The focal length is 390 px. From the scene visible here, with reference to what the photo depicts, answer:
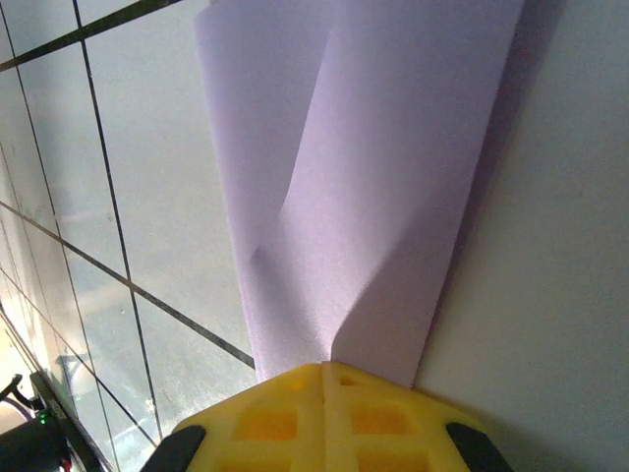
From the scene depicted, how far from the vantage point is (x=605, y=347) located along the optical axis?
52 millimetres

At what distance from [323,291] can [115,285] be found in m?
0.141

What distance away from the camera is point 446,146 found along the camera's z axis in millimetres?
60

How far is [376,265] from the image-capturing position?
74 mm

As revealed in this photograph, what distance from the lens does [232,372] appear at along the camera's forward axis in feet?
0.419

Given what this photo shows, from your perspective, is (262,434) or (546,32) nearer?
(546,32)

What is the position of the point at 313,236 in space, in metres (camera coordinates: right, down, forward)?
(0.000, -0.001, 0.084)

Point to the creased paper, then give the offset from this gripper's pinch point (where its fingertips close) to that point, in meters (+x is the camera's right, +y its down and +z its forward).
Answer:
[383,147], offset (0.010, -0.050, -0.026)

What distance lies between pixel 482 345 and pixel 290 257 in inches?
1.77

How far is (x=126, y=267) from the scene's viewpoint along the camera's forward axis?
6.70 inches

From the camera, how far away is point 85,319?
244 millimetres

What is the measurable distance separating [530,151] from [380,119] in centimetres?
2.4

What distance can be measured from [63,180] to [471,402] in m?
0.216

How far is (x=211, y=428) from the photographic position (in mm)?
64

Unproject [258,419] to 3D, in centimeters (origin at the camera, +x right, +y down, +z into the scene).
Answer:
(-1.0, 3.3, 7.1)

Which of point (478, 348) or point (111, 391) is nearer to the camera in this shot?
point (478, 348)

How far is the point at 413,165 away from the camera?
2.53 inches
